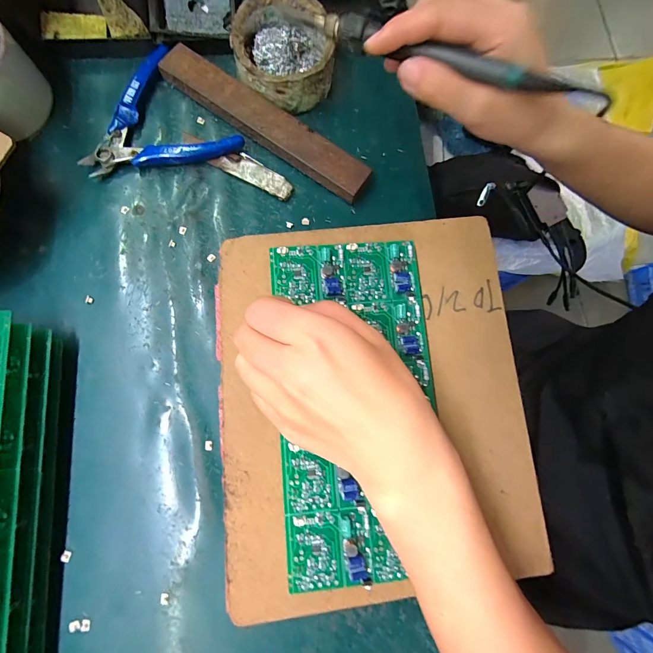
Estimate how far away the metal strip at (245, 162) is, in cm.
28.6
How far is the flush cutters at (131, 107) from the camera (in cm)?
27.8
